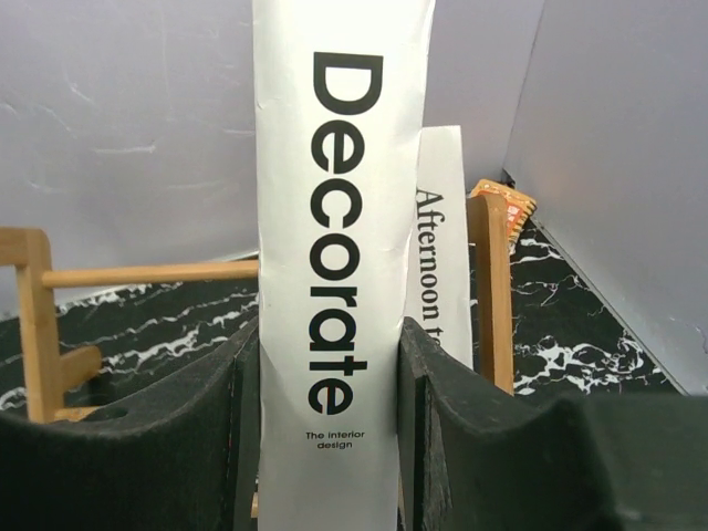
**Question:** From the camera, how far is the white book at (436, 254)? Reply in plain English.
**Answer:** From where the picture was taken, the white book at (436, 254) is about 9.5 inches away.

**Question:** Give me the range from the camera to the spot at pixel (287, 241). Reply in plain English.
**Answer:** The spot at pixel (287, 241) lies at roughly 4.3 inches from the camera.

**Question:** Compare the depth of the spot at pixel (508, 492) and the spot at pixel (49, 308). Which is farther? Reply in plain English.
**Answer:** As for the spot at pixel (508, 492) and the spot at pixel (49, 308), the farther away is the spot at pixel (49, 308).

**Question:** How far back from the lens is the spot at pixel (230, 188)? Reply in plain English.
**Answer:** From where the picture was taken, the spot at pixel (230, 188) is about 22.1 inches away.

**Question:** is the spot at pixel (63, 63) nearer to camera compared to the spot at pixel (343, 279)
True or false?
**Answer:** False.

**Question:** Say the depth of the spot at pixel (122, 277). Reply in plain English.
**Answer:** Measured from the camera, the spot at pixel (122, 277) is 15.5 inches away.

